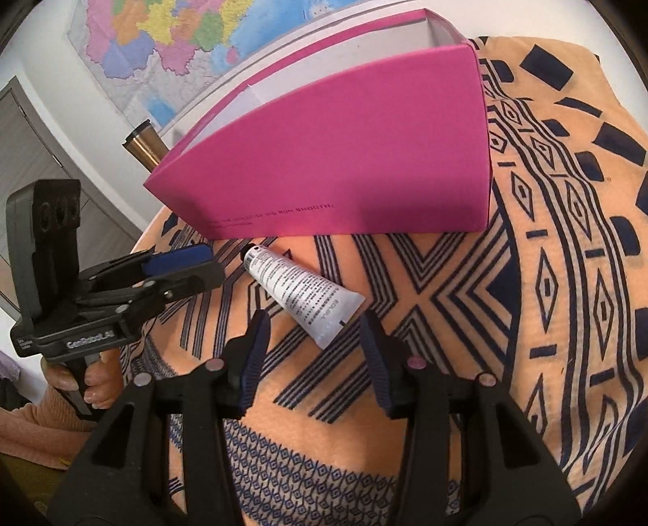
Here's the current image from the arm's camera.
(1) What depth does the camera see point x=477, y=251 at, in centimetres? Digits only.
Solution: 11.9
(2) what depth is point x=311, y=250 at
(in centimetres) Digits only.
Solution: 18.6
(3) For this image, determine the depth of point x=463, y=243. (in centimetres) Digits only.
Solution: 12.7
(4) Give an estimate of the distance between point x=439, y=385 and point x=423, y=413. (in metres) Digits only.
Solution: 0.013
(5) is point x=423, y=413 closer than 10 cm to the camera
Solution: Yes.
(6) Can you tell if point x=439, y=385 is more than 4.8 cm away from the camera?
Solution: Yes.
